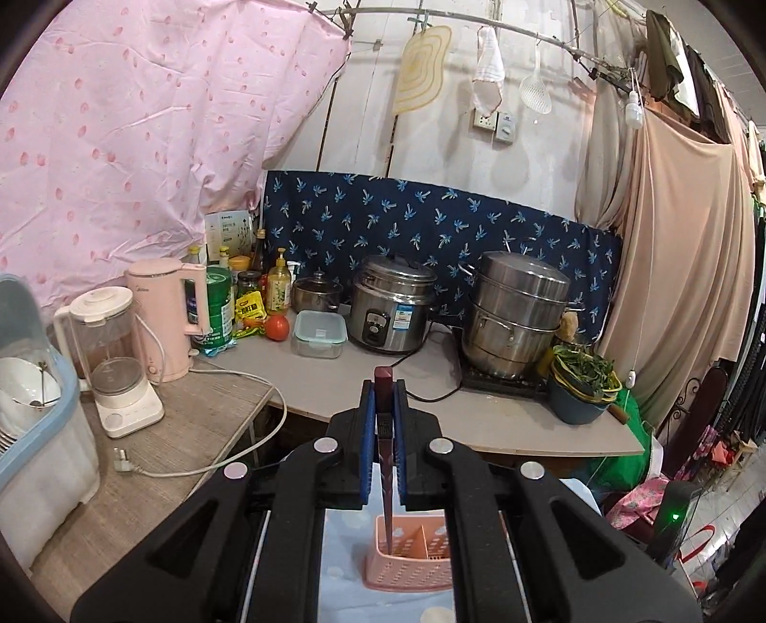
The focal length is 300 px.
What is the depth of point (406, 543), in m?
0.31
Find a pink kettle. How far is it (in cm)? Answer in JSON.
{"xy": [165, 317], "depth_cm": 47.6}
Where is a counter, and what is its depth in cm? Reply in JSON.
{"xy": [345, 379], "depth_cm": 73.6}
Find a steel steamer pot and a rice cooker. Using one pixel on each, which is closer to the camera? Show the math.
Steel steamer pot: at (515, 321), depth ≈ 70.5 cm
Rice cooker: at (393, 307), depth ≈ 81.9 cm
Compare the depths: 70.5 < 81.9
Closer: steel steamer pot
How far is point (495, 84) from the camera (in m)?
0.68
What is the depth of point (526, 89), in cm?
71.3
